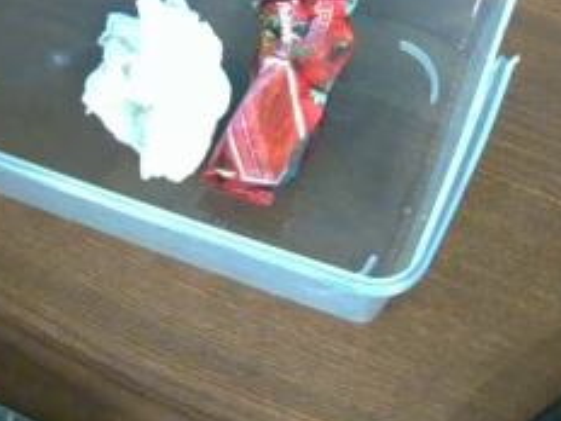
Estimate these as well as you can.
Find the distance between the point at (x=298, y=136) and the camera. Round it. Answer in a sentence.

It's roughly 38 cm from the lens.

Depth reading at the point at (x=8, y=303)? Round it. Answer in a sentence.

I'd estimate 38 cm.

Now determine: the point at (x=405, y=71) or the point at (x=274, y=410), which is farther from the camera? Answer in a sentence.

The more distant is the point at (x=405, y=71).

